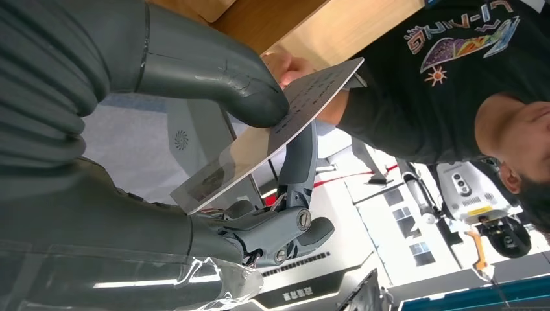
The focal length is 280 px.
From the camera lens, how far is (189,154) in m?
1.263

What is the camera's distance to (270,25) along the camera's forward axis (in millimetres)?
239

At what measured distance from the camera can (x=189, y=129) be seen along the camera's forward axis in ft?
4.120

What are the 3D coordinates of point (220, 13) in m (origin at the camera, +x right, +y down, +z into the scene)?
(-0.051, -0.139, 0.265)

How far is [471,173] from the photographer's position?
1536 mm

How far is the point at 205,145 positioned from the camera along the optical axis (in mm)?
1240

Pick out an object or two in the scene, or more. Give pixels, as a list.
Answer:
- ID card [272,133]

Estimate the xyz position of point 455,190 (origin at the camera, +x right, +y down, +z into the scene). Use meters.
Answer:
(1.044, 0.179, 1.592)

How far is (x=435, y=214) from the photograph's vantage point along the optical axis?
1.708m

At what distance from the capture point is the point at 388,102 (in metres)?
0.666

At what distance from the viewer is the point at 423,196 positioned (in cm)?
174.5
